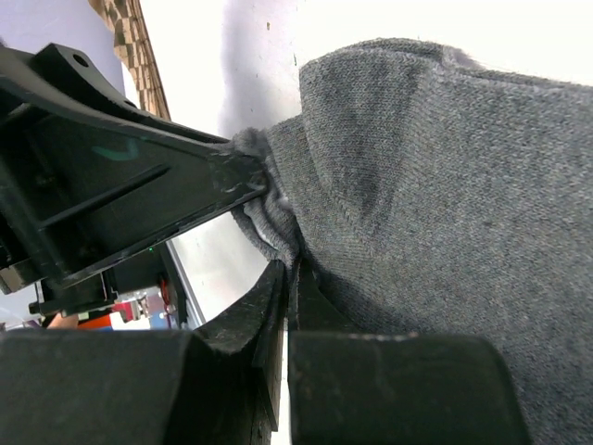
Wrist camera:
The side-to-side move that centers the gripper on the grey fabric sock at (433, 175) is 1.4 inches right.
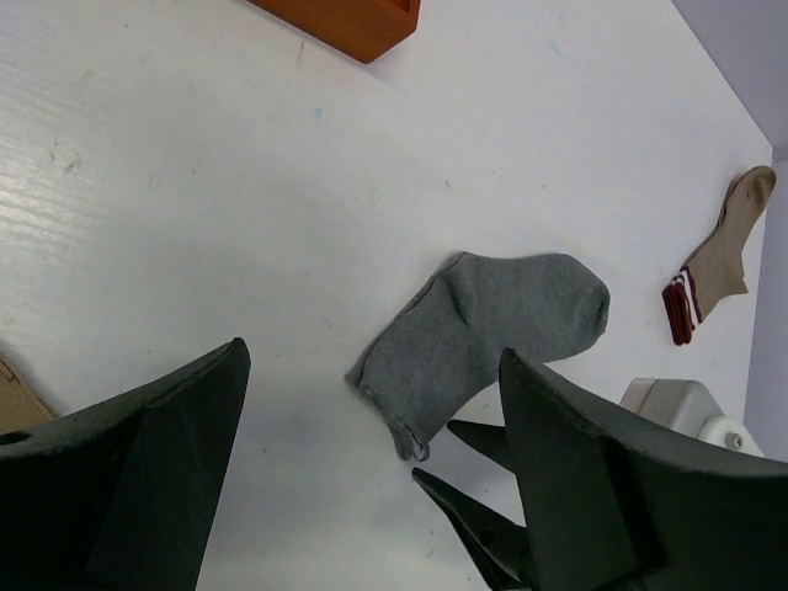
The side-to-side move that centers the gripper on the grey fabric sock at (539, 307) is 4.9 inches right.
